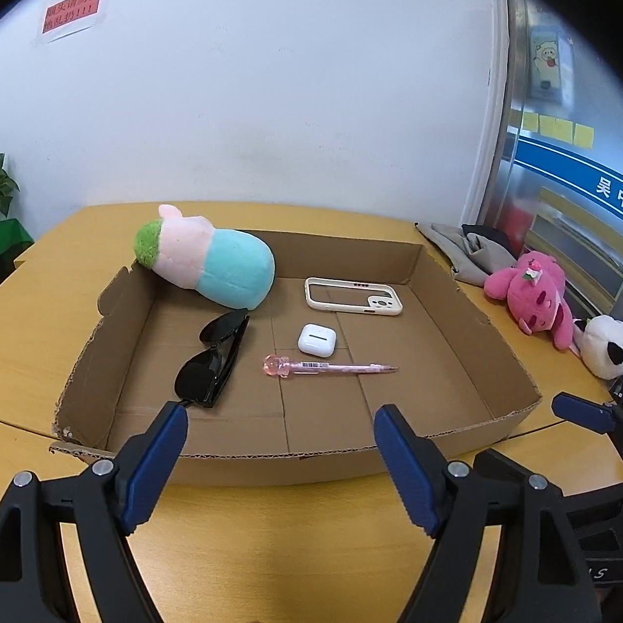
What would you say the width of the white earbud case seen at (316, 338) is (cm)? 4.4 cm
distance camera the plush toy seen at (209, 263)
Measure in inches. 13.4 in
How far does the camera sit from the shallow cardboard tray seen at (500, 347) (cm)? 28.3 cm
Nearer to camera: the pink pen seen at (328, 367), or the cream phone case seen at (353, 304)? the pink pen
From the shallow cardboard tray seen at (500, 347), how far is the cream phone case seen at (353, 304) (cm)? 21.7 cm
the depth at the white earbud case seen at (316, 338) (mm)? 347 mm
